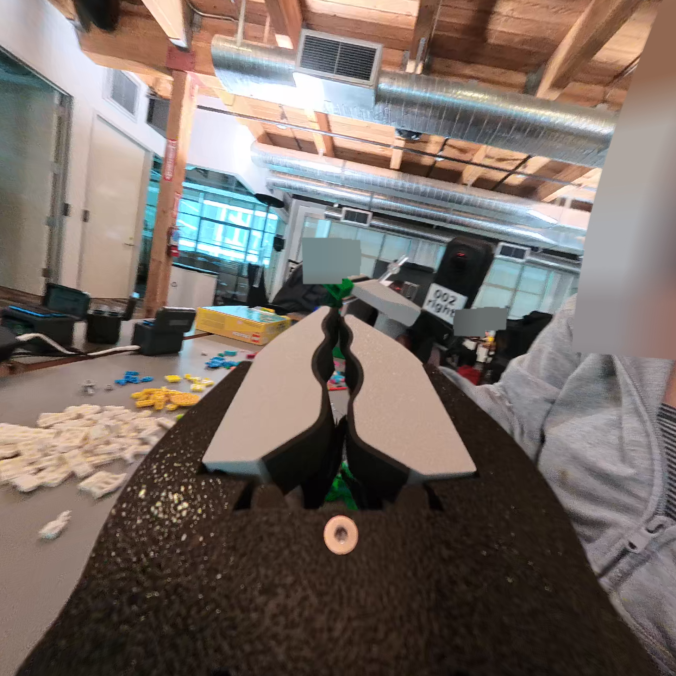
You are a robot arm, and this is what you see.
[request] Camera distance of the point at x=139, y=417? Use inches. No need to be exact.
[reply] 12in
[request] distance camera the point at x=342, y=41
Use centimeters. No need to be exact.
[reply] 228cm
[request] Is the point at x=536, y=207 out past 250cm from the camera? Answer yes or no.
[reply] yes
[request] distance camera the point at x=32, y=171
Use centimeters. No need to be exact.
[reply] 337cm
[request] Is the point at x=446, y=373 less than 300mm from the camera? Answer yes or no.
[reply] no
